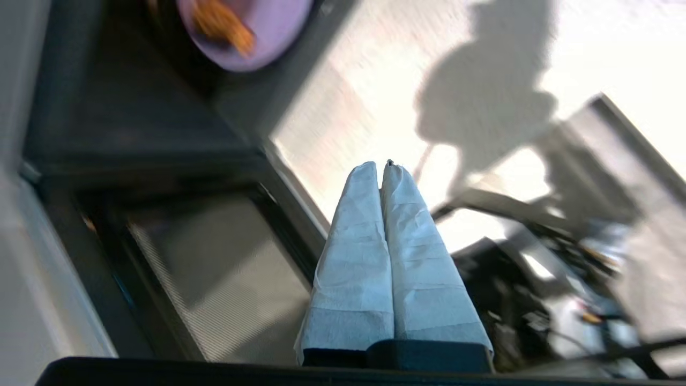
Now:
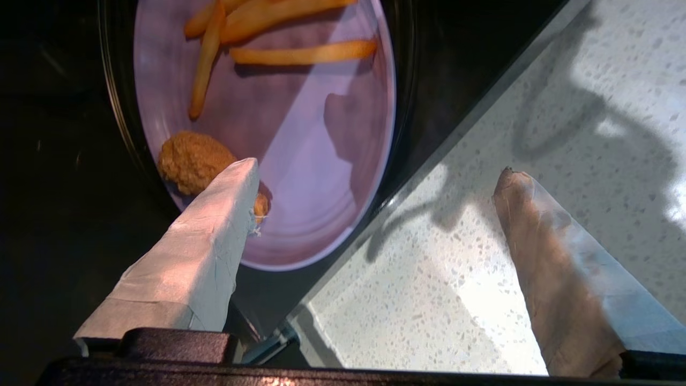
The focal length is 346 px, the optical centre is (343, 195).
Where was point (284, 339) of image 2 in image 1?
[257, 157]
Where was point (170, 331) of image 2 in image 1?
on the gripper
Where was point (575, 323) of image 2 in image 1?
on the gripper
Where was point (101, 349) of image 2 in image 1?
on the gripper
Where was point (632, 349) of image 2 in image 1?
on the gripper
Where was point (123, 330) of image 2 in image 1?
on the gripper
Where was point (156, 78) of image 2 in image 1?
out of view
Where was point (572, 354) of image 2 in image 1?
on the gripper
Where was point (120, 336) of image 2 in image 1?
on the gripper
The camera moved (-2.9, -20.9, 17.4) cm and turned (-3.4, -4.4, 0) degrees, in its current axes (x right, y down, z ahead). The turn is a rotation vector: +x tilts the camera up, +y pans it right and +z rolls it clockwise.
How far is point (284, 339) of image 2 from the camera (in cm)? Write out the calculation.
In image 1: (257, 157)
Lens distortion: small
Without the rotation = (257, 157) rotated by (3.4, 4.4, 0) degrees = (284, 137)
Shift in y = 137 − 339 = -202 px
Pixels from centre = 137 − 195 = -58 px
Depth = (focal length × move down − pixels from centre × move ahead) ÷ shift = (346 × (-20.9) − (-58) × 17.4) ÷ (-202) = (-7231.4 − (-1009.2)) ÷ (-202) = -6222.2 ÷ (-202) = 30.8 cm
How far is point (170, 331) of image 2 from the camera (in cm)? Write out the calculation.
In image 1: it moves with the camera, so can't triangulate
Depth ≈ 6.1 cm
